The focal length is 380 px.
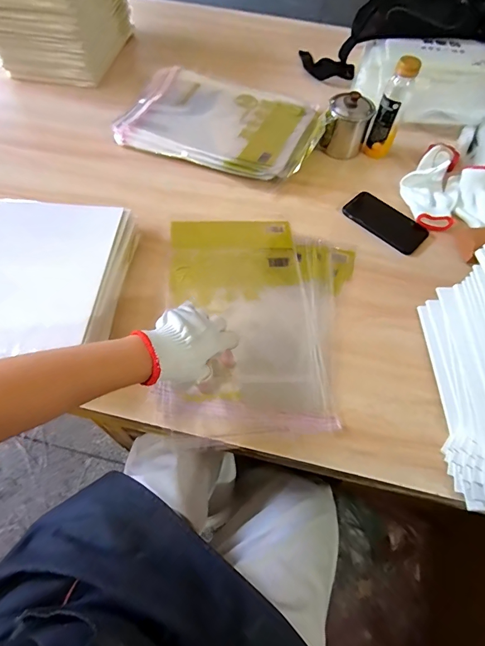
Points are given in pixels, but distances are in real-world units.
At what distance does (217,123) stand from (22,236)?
1.403ft

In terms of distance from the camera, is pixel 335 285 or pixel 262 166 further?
pixel 262 166

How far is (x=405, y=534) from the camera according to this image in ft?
3.705

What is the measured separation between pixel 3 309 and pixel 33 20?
0.615 meters

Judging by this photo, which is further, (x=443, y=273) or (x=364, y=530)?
(x=364, y=530)

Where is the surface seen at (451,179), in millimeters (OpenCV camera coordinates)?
(401, -275, 729)

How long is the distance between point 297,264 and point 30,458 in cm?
107.7

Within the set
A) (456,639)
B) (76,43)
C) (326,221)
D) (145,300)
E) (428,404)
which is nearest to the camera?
(428,404)

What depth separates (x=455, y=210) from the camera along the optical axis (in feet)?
2.276

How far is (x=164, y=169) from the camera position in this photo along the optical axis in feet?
2.377

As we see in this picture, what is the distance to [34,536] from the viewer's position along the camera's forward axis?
0.508m

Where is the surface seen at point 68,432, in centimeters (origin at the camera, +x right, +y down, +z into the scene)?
(-56.5, 35.6, 123.8)

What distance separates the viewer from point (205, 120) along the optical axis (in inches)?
29.95

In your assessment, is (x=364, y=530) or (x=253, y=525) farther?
(x=364, y=530)

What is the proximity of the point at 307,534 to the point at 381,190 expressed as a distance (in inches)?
24.43

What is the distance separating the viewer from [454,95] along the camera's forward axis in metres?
0.767

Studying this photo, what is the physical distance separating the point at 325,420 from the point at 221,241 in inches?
13.59

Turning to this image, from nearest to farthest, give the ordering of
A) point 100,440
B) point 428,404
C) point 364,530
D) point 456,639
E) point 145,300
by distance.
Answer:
point 428,404 → point 145,300 → point 456,639 → point 364,530 → point 100,440

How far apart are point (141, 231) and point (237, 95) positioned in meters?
0.401

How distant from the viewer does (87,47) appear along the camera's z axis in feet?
2.566

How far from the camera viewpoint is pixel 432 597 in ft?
3.355

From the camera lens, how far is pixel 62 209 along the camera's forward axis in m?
0.597

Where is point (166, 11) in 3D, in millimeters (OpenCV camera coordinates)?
(-189, -777, 950)
